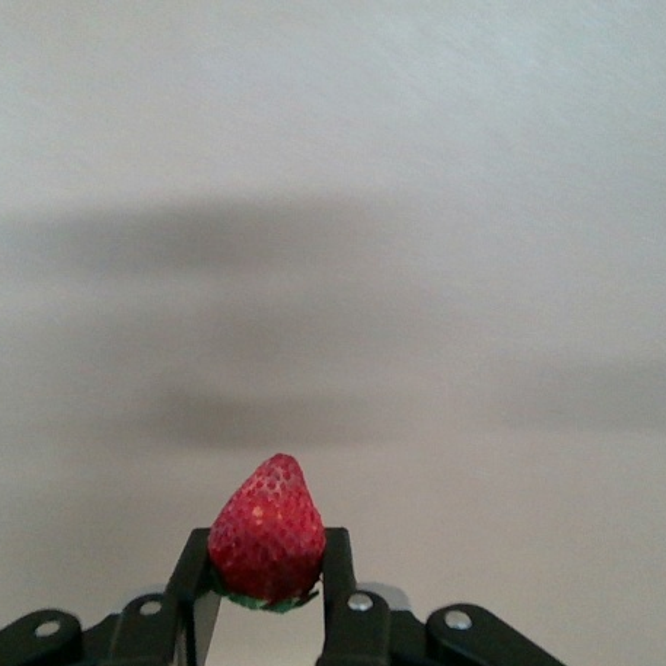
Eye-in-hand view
In the real world, how wide is the strawberry at pixel (265, 535) (inches)? Return JSON.
=> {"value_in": 1.2}
In this picture, how far from the camera is the strawberry at pixel (265, 535) (inches)? Return JSON.
=> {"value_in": 5.5}
